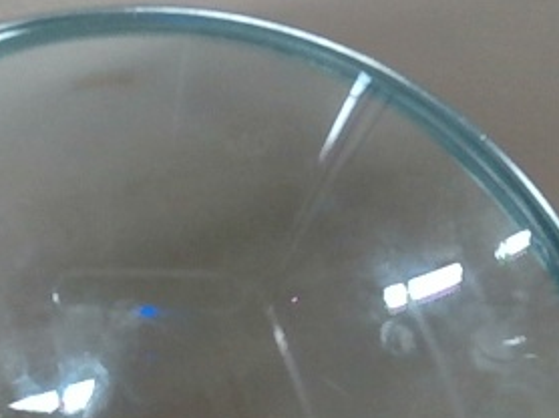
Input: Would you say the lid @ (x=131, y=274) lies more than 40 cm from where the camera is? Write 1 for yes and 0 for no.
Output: 0
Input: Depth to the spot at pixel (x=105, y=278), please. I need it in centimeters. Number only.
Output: 30.5
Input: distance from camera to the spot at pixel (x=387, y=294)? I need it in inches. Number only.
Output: 11.9
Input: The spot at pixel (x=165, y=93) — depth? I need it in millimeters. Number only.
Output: 287
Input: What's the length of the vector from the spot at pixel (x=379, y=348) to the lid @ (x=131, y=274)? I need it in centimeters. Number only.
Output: 10.3
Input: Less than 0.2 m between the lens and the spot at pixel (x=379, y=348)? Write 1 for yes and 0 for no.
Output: 0
